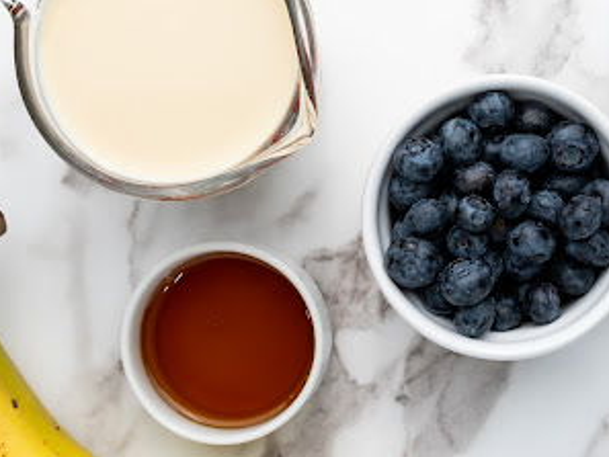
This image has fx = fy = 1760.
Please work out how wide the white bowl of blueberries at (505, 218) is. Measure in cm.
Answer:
8.2 cm
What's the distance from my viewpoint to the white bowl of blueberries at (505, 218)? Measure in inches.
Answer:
19.9 in
